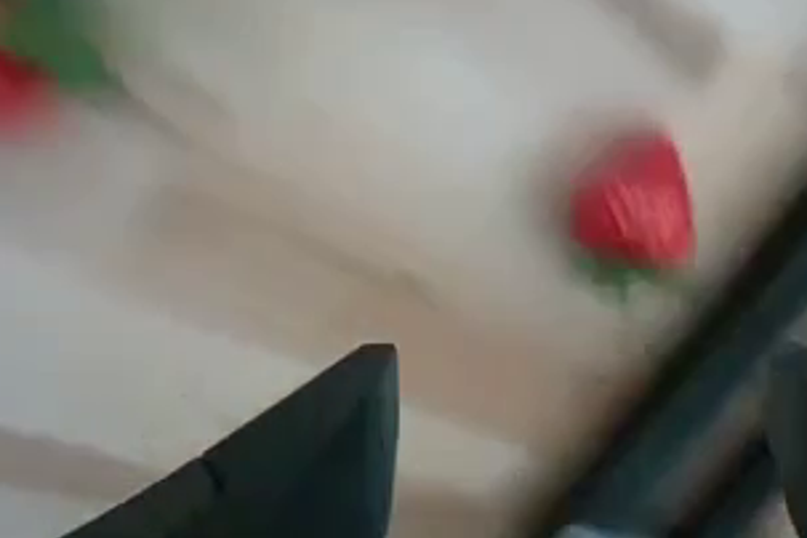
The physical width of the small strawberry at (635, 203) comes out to 3.3 centimetres.
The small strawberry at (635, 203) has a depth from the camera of 21.0 centimetres.
